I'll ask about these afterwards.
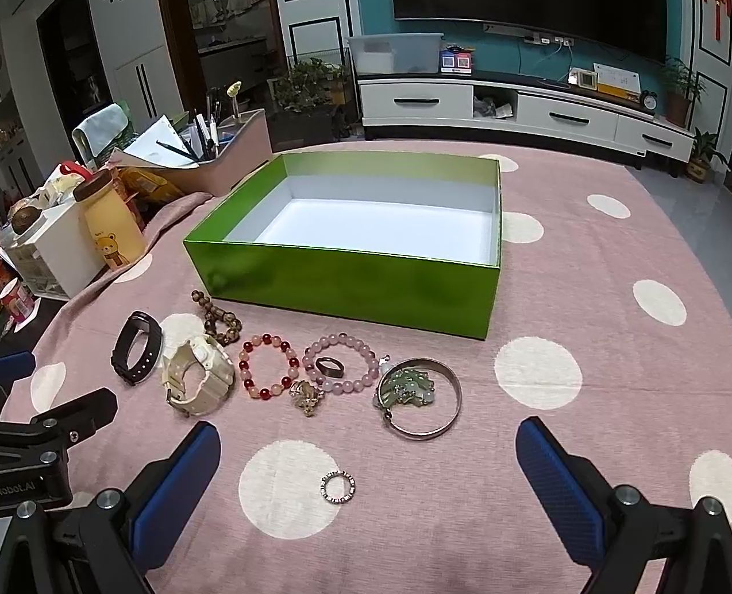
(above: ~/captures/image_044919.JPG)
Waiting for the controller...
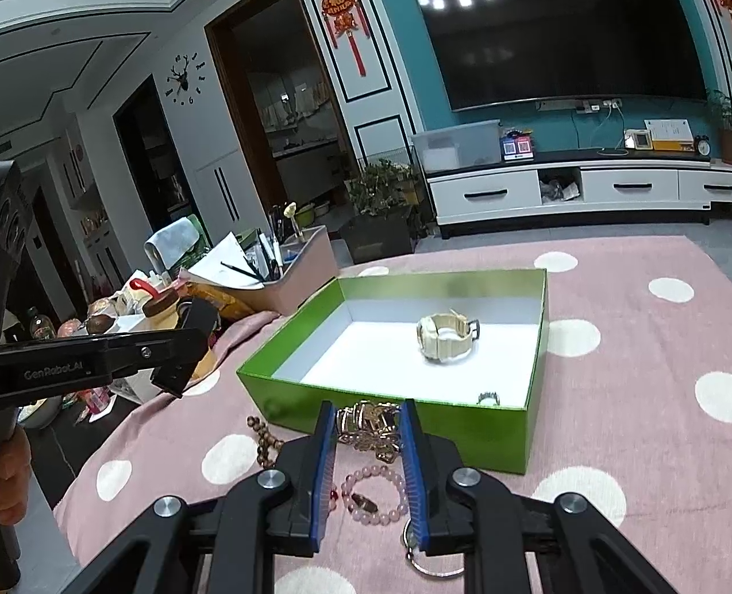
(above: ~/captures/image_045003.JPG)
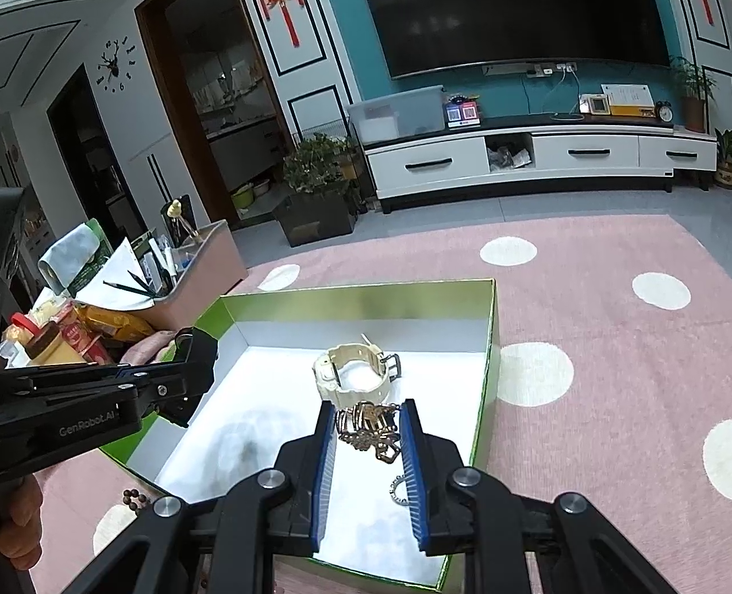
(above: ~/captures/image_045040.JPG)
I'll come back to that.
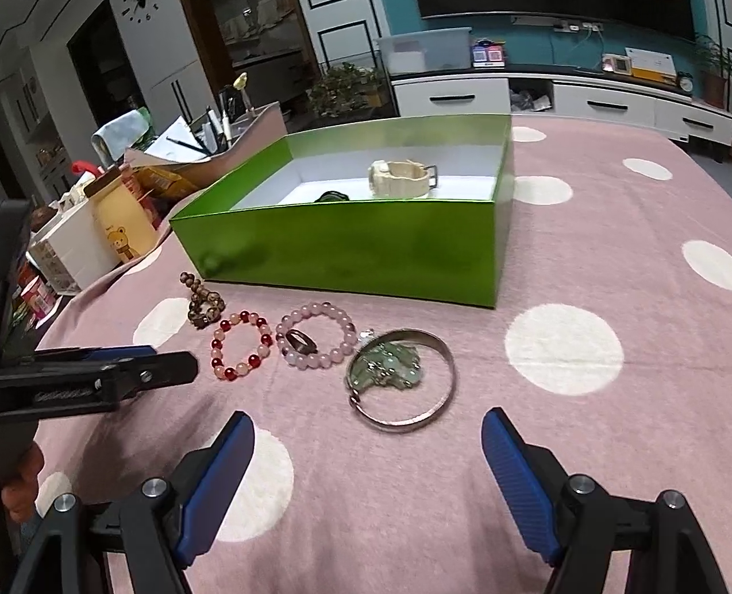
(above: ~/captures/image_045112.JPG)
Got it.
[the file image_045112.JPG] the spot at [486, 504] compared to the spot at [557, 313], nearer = the spot at [486, 504]
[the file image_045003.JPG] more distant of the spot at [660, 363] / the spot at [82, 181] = the spot at [82, 181]
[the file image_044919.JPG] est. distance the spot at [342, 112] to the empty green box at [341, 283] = 1.900 meters
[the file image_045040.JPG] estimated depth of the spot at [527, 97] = 1.590 meters
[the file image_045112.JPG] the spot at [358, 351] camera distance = 0.198 meters
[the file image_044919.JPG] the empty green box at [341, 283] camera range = 0.275 meters
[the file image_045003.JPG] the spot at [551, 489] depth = 0.200 meters
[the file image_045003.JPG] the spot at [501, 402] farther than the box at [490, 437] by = 0.079 meters
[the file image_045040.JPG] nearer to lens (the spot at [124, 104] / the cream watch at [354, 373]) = the cream watch at [354, 373]
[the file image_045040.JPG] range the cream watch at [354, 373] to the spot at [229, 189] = 3.142 meters
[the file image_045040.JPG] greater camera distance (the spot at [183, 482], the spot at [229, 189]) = the spot at [229, 189]
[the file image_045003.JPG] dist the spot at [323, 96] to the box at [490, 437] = 4.321 meters
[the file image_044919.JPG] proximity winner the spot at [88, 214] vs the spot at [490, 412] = the spot at [490, 412]
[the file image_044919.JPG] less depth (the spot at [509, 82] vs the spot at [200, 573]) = the spot at [200, 573]
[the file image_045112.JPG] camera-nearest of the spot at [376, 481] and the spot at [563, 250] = the spot at [376, 481]
